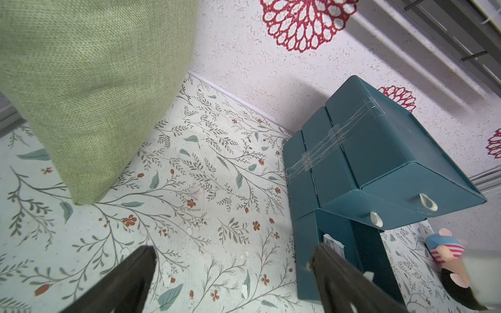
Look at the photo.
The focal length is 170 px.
- fingertips to the drawer at (303, 201) along approach axis: 21.9 centimeters.
- fingertips to the pillow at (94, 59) along approach axis: 10.1 centimeters.
- the pillow alignment move from the gripper axis: Left: 11.8 centimeters, up: 8.9 centimeters.
- L/R of the drawer at (303, 201) w.r.t. gripper: Right.
